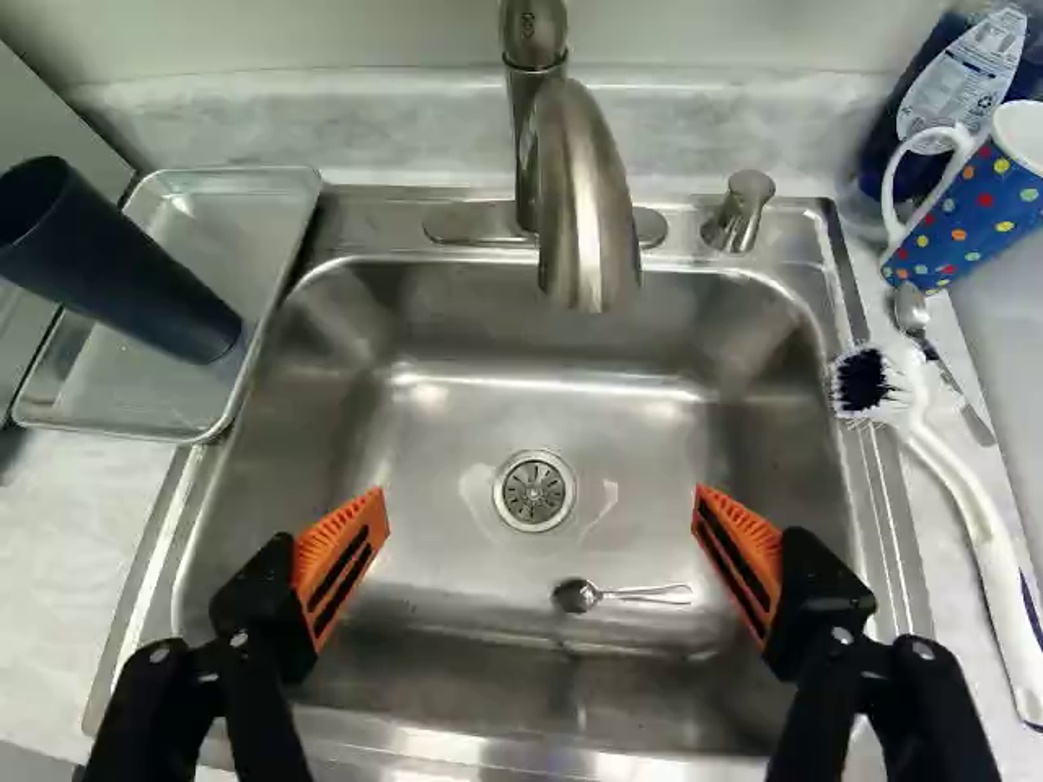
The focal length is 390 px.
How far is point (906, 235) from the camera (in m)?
0.348
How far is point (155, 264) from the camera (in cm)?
30.7
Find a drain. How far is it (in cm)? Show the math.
Position in the image: (535, 491)
Opposite edges: (504, 522), (563, 463)
Apparent size = sqrt((563 - 504)**2 + (522 - 463)**2) = 83 px
Real size ~ 11.6 cm
Depth = focal length * real size / apparent size = 390 * 11.6 / 83 = 54.5 cm
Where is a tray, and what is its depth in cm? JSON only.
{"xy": [255, 237], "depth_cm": 43.8}
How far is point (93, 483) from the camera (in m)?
0.349
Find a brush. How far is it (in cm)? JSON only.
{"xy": [976, 520], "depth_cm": 28.9}
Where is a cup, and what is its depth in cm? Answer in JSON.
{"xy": [123, 267], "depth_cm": 28.2}
